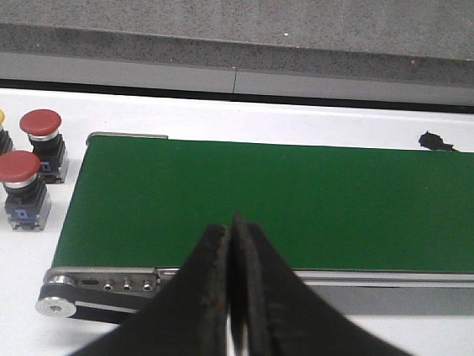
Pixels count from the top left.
How much space is there between your fingertips and the red button at (39, 123)? Give it in centimeters. Just the number.
35.6
